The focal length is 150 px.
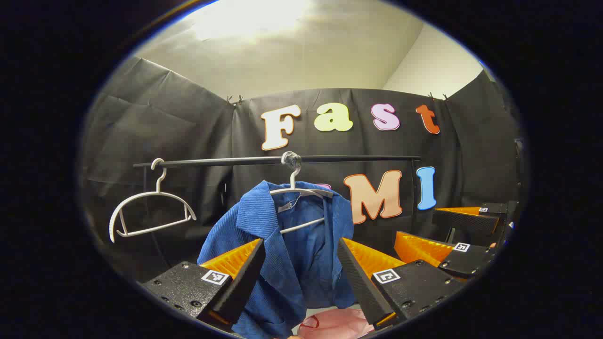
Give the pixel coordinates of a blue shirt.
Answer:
(287, 245)

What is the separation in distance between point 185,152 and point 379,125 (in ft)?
3.506

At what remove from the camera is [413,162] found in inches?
16.39

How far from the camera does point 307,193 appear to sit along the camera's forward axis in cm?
33.7

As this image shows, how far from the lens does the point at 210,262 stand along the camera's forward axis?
7.7 cm

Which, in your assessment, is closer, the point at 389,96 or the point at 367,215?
the point at 367,215

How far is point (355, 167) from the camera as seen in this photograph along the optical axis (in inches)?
28.63

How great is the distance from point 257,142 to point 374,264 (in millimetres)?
921

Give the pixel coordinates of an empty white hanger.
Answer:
(150, 212)

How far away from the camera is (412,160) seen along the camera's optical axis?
1.366 feet

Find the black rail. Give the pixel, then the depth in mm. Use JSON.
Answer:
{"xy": [353, 159], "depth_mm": 348}

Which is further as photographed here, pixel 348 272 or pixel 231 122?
pixel 231 122

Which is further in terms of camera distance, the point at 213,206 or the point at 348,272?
the point at 213,206

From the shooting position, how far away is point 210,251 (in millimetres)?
136

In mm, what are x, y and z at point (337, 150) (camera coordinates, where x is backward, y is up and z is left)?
(-772, 125, -186)

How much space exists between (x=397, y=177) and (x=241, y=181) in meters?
0.882

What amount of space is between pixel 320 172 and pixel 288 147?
0.811ft

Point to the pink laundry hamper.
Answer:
(332,325)

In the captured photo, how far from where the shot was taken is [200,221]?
0.616 metres

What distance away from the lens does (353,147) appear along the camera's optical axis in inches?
29.73

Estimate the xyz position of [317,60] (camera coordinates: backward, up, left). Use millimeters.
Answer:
(-1419, 1590, -203)
